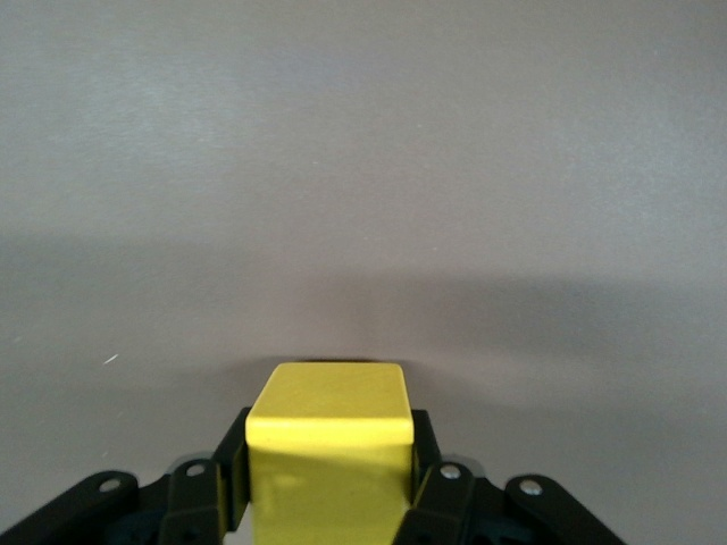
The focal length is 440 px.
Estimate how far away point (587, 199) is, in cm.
18.0
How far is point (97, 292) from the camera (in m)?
0.18
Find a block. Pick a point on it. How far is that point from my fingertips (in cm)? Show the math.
Where the fingertips would meet: at (337, 434), depth ≈ 16.4 cm
Block: at (331, 454), depth ≈ 13.2 cm
Ahead = object depth - fingertip depth = 13.2 - 16.4 = -3.2 cm
Right of the fingertips ≈ 0.0 cm
Down from the fingertips ≈ -0.5 cm
Distance = √(ahead² + right² + down²) = √((-3.2)² + 0.0² + (-0.5)²) = 3.2 cm
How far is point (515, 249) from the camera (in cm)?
18.3
